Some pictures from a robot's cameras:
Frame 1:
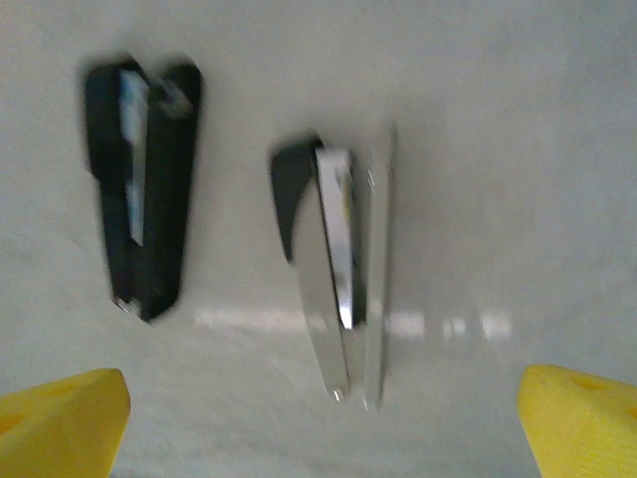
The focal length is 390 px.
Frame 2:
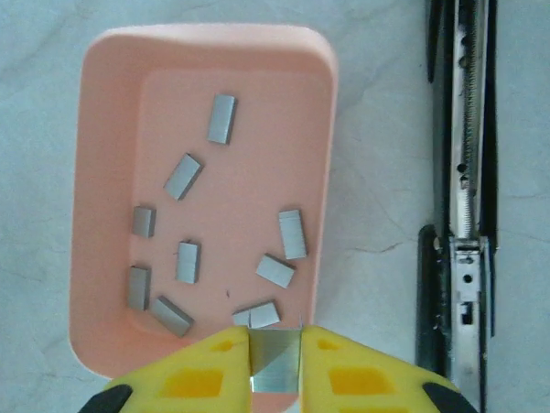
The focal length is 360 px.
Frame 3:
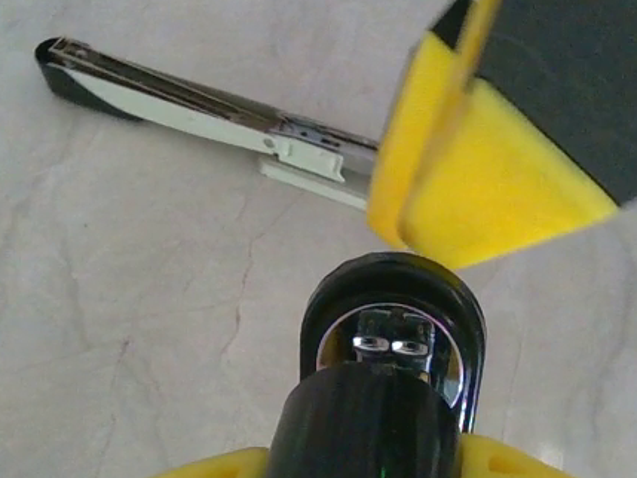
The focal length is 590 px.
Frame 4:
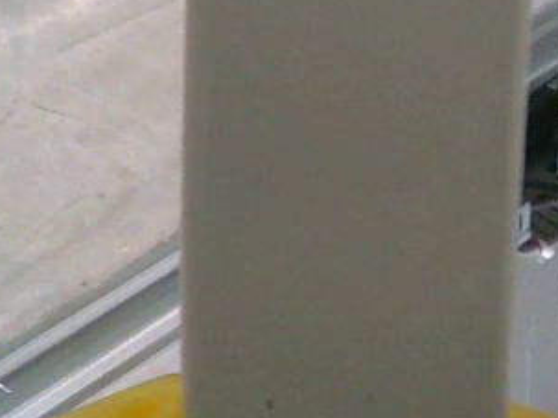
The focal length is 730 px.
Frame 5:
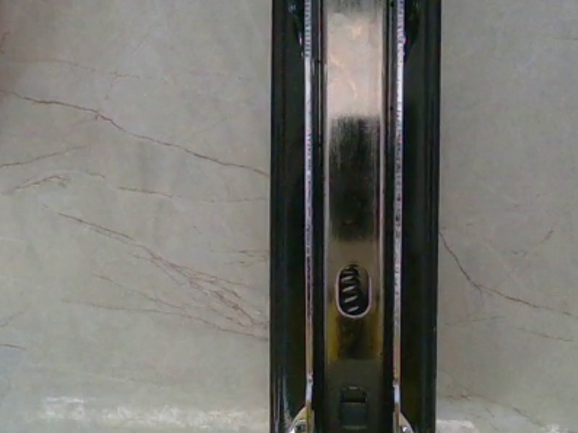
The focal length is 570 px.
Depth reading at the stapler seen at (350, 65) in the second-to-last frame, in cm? 4.9 centimeters
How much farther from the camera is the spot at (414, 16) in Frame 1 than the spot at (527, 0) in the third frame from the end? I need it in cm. 9.2 centimeters
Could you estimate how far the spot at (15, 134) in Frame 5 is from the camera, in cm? 13.3 centimeters
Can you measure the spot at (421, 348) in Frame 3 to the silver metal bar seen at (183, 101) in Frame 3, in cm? 26.6 centimeters
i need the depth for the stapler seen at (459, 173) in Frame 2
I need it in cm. 16.2 centimeters
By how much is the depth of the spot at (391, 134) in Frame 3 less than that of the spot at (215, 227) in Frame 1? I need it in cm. 7.0 centimeters
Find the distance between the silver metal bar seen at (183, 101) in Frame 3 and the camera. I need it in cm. 33.3 centimeters
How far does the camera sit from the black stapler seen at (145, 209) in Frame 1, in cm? 22.4 centimeters
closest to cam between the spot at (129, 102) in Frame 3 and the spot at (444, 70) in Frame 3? The spot at (444, 70) in Frame 3
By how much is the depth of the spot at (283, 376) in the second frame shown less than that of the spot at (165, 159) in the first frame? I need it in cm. 12.8 centimeters
